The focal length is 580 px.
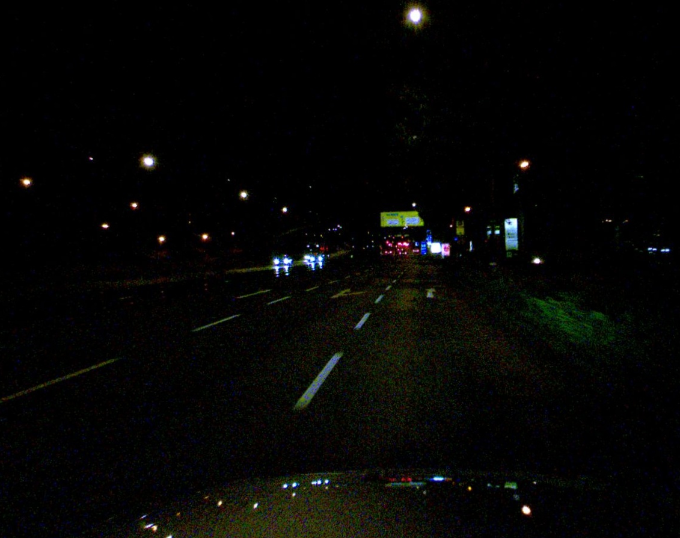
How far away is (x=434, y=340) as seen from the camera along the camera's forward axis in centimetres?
992

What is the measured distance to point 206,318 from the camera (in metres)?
14.3

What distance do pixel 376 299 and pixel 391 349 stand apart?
31.3ft

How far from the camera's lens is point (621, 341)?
7.28 m

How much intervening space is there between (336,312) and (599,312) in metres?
7.86

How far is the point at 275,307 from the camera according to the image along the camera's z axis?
55.2 ft

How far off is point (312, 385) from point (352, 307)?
9466 millimetres

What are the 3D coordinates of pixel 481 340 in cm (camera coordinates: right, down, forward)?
(241, 121, 975)

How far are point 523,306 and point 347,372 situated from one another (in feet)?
23.8

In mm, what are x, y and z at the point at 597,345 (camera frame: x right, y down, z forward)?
(3543, 1044, 7739)

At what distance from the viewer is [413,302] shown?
17.6 m

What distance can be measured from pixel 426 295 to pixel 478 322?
7.94 m

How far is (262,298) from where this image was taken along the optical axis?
2028 centimetres

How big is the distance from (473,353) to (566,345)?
1397 millimetres

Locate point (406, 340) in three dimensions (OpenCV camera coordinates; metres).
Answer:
(1.17, 1.23, 10.18)

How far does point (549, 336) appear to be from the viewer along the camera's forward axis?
928 centimetres

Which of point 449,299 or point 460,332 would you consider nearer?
point 460,332

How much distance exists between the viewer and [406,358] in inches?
332

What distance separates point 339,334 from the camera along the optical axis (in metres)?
11.1
